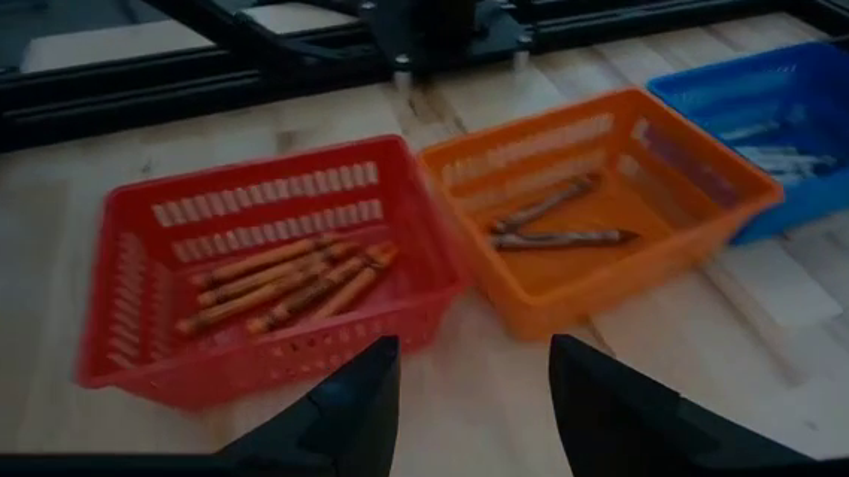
Question: Should the gripper move right or left so that it ends up closer to the orange basket at (679, 193)?
Options: right | left
Answer: right

Question: For the orange basket at (679, 193), the stationary target, which direction must the red basket at (194, 221) be moved horizontally in the image?
Options: right | left
Answer: right

Question: From the blue basket at (799, 103), is the gripper toward the left or right edge of the image?
Options: right | left
Answer: left

Question: To get to the blue basket at (799, 103), what vertical direction in the photo does the orange basket at (679, 193) need to move in?
Options: up | down
Answer: up

Question: The blue basket at (799, 103) doesn't move. Which direction in the frame, up or down, does the red basket at (194, 221) have to travel to reach it?
Options: up | down
Answer: up

